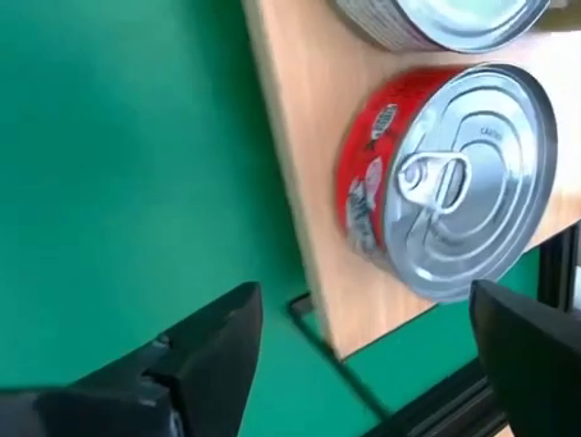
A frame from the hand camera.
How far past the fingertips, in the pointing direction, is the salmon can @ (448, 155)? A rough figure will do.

Still 4 centimetres.

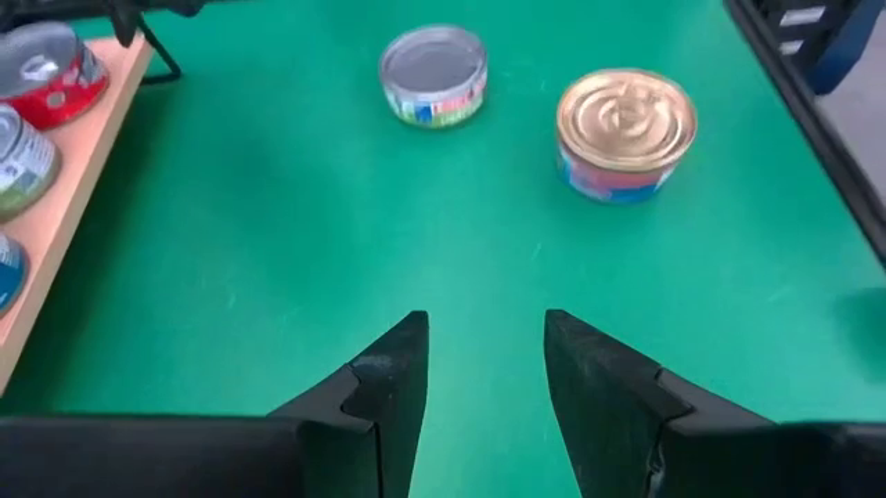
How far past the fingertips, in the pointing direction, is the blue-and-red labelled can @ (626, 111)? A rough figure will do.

Still 20 centimetres.

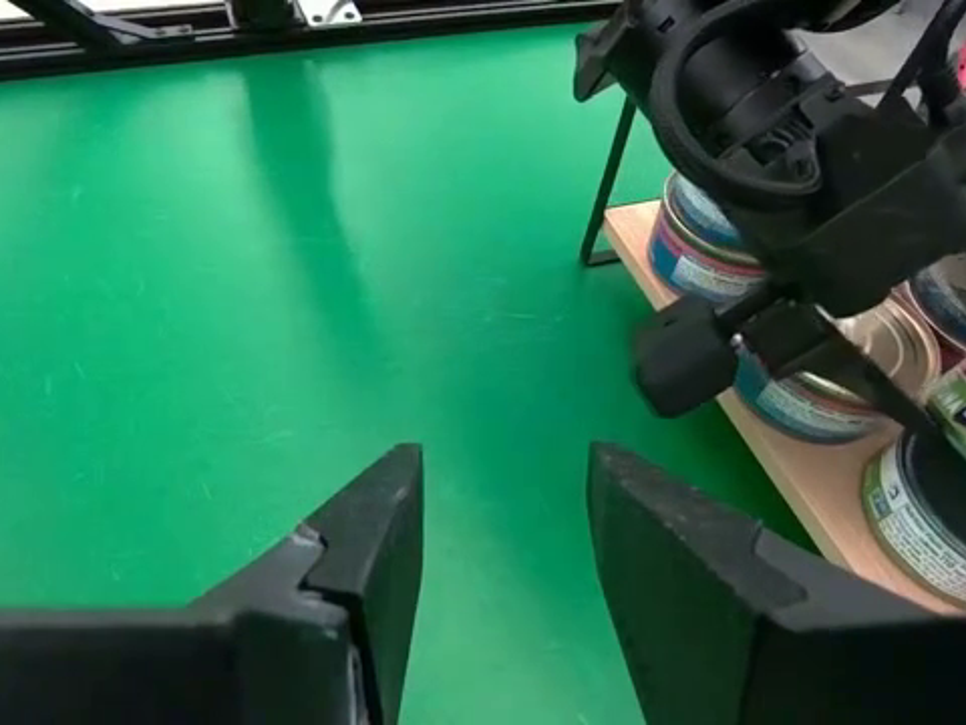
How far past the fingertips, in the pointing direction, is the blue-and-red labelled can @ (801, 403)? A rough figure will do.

Still 19 centimetres.

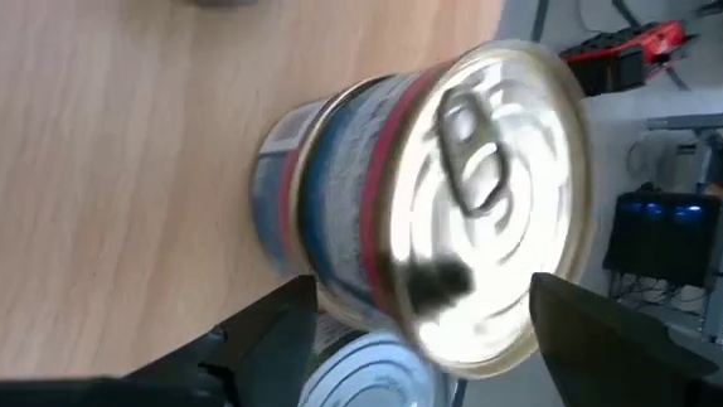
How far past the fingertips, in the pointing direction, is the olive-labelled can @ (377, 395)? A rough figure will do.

Still 3 centimetres.

